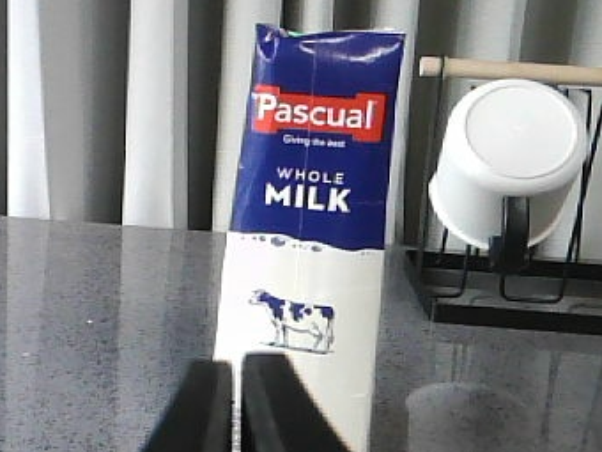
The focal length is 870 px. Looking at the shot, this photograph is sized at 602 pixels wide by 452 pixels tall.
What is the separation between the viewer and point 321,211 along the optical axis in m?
0.38

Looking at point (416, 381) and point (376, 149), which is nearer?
point (376, 149)

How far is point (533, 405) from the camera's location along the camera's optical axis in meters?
0.50

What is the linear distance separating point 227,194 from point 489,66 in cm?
27.8

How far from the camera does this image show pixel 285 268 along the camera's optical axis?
38.2 cm

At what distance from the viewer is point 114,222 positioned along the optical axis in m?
0.83

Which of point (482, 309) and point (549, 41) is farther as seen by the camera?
point (549, 41)

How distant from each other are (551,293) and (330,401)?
35.0 cm

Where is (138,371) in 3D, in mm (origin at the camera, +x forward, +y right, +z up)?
(496, -93, -83)

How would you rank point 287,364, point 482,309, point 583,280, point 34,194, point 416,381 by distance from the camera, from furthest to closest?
point 34,194, point 583,280, point 482,309, point 416,381, point 287,364

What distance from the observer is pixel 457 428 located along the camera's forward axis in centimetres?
46.7

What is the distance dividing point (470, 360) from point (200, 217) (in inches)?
13.66

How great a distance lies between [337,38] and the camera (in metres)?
0.36

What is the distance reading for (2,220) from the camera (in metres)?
0.78

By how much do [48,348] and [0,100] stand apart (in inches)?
14.39

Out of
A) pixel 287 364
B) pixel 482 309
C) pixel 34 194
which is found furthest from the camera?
pixel 34 194

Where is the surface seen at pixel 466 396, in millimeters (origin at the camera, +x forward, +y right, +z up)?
(507, 94, -97)

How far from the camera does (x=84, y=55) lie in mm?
764

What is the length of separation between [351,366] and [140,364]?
16.1cm

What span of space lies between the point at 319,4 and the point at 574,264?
305 millimetres

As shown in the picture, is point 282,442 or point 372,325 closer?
point 282,442

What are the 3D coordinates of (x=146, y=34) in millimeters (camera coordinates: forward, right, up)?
(747, -135, 167)

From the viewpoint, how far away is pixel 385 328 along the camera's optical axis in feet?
1.96
